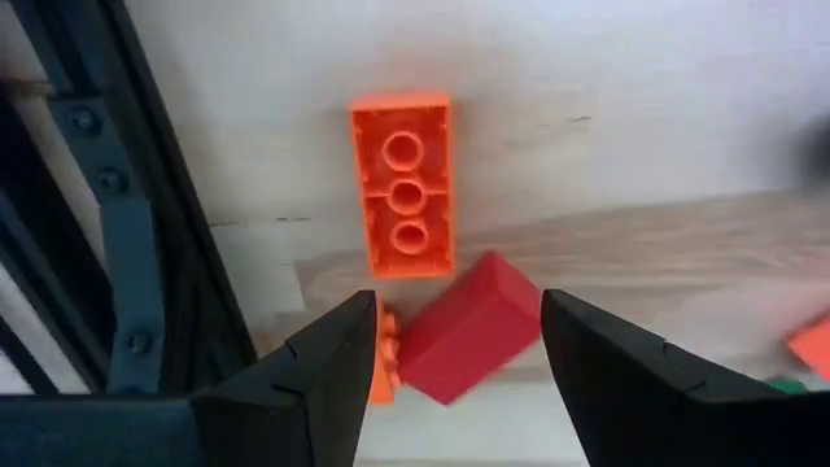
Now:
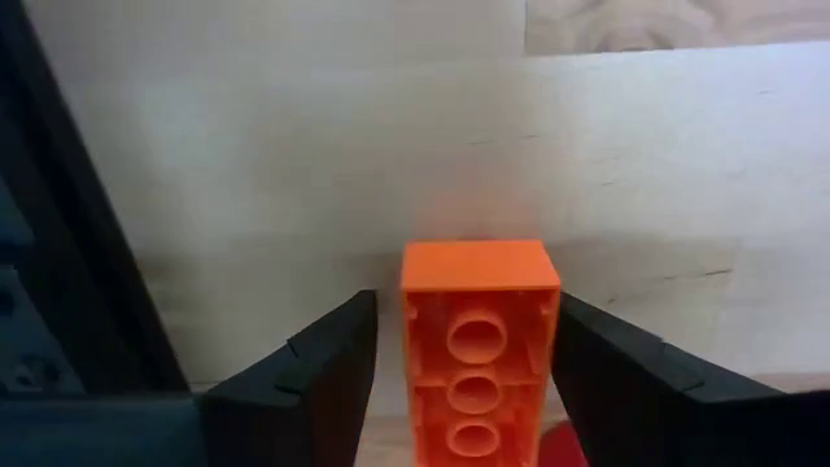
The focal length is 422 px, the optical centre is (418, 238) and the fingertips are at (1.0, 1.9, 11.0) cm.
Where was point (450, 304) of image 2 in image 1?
[382, 122]
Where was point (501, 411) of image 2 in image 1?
[427, 216]
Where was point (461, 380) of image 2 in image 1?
[395, 186]
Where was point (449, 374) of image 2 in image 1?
[388, 185]
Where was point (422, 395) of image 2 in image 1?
[372, 206]
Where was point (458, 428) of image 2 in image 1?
[398, 228]
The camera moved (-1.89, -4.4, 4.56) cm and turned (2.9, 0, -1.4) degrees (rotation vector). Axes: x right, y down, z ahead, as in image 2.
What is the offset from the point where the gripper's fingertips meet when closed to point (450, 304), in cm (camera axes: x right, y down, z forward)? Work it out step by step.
In image 1: (382, 122)
Lens distortion: small
With the camera's turn undone = (382, 122) rotated by (-2.9, 0, 1.4) degrees = (385, 144)
Shift in y = 144 - 304 = -160 px
Pixels from centre = 144 - 238 = -94 px
Depth = (focal length × move down - pixels from centre × move ahead) / shift = (422 × (-4.4) - (-94) × 4.56) / (-160) = (-1856.8 - (-428.64)) / (-160) = -1428.16 / (-160) = 8.9 cm
Right of the camera = (x - centre x) × depth / focal length = (450 - 418) × 8.9 / 422 = 0.7 cm
Down from the camera = (y - centre y) × depth / focal length = (304 - 238) × 8.9 / 422 = 1.4 cm
Offset = (right, down, depth) - fingertips = (0.7, 1.4, 8.9) - (1.0, 1.9, 11.0) = (-0.3, -0.5, -2.1) cm
Between the fingers? maybe
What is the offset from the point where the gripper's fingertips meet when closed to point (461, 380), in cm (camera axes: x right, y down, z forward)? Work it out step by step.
In image 1: (395, 186)
Lens distortion: small
With the camera's turn undone = (395, 186) rotated by (-2.9, 0, 1.4) degrees = (396, 207)
Shift in y = 207 - 380 = -173 px
Pixels from centre = 207 - 238 = -31 px
Depth = (focal length × move down - pixels from centre × move ahead) / shift = (422 × (-4.4) - (-31) × 4.56) / (-173) = (-1856.8 - (-141.36)) / (-173) = -1715.44 / (-173) = 9.9 cm
Right of the camera = (x - centre x) × depth / focal length = (461 - 418) × 9.9 / 422 = 1.0 cm
Down from the camera = (y - centre y) × depth / focal length = (380 - 238) × 9.9 / 422 = 3.3 cm
Offset = (right, down, depth) - fingertips = (1.0, 3.3, 9.9) - (1.0, 1.9, 11.0) = (0.0, 1.4, -1.1) cm
Between the fingers? maybe
